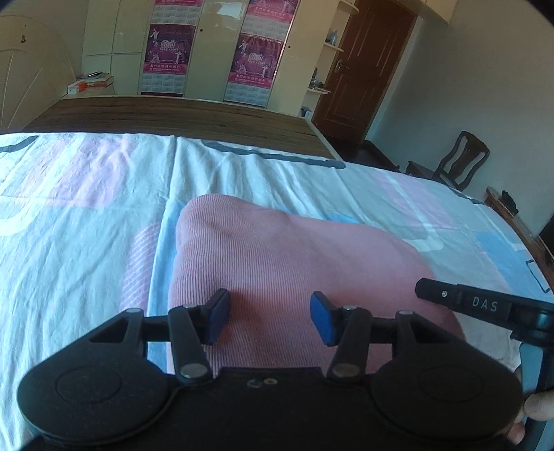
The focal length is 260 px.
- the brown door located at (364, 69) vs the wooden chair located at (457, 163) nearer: the wooden chair
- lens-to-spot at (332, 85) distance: 2.58 meters
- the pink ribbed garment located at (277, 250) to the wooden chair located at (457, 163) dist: 2.57 meters
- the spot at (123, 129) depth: 1.07 meters
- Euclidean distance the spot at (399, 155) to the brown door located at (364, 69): 1.14 meters
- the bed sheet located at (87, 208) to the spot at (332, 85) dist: 3.05 meters
